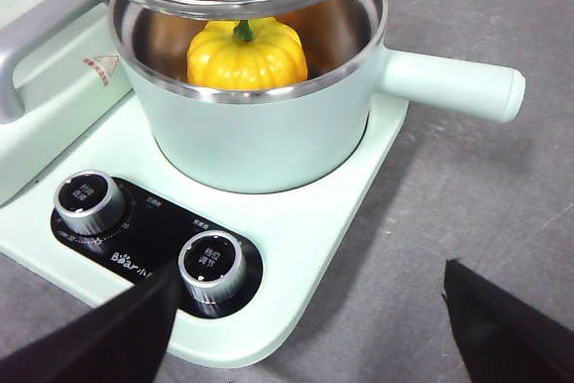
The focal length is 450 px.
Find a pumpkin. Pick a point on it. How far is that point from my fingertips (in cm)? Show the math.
Where the fingertips would meet: pixel (314, 276), depth ≈ 12.3 cm
Pumpkin: pixel (247, 54), depth ≈ 28.5 cm
Ahead = object depth - fingertip depth = 28.5 - 12.3 = 16.2 cm
Right of the fingertips ≈ -4.2 cm
Down from the fingertips ≈ -10.3 cm
Straight-line distance = sqrt(ahead^2 + right^2 + down^2) = sqrt(16.2^2 + (-4.2)^2 + (-10.3)^2) = 19.7 cm
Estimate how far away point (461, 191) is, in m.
0.351
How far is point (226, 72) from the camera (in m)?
0.281
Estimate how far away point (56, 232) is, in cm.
25.8
